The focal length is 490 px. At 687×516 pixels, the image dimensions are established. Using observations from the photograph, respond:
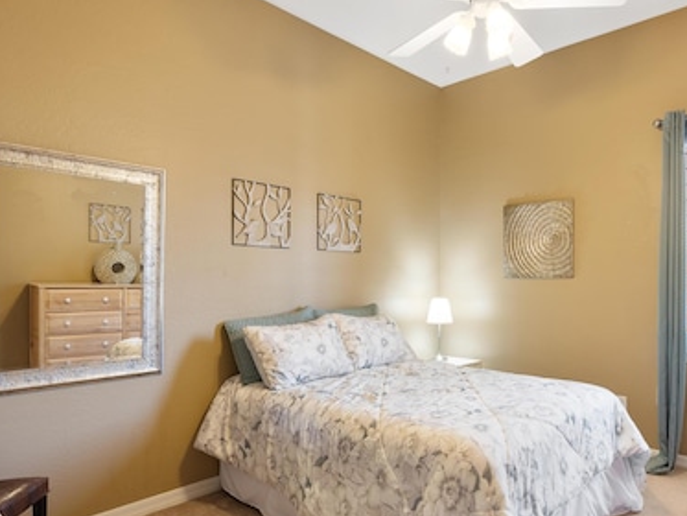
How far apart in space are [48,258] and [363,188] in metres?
2.10

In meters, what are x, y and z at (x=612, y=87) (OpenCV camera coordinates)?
(1.92, -1.21, 3.32)

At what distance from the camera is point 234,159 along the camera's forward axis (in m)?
3.24

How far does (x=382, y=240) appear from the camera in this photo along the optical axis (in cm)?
401

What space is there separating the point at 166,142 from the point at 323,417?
1.77m

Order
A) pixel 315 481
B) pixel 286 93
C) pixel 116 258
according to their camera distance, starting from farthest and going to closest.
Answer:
pixel 286 93
pixel 116 258
pixel 315 481

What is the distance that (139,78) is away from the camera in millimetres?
2909

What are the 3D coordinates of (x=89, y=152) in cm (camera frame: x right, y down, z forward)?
(-122, -51, 274)

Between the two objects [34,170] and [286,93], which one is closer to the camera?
[34,170]

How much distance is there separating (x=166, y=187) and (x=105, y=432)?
1.33 m

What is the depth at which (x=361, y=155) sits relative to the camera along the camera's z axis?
154 inches

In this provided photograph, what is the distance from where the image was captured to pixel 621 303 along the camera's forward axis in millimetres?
3182

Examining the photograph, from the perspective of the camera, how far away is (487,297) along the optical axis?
4.06 m

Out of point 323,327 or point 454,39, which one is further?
point 323,327

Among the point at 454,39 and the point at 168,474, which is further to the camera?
the point at 168,474

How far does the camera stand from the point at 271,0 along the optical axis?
11.2ft

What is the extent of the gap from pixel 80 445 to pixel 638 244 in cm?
350

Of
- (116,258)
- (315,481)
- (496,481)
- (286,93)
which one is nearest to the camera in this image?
(496,481)

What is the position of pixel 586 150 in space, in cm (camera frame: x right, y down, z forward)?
(181, -79, 344)

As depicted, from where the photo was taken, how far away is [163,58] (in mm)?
2991

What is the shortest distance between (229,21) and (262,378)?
7.06 ft

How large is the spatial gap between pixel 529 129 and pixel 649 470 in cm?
264

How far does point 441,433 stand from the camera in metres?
1.80
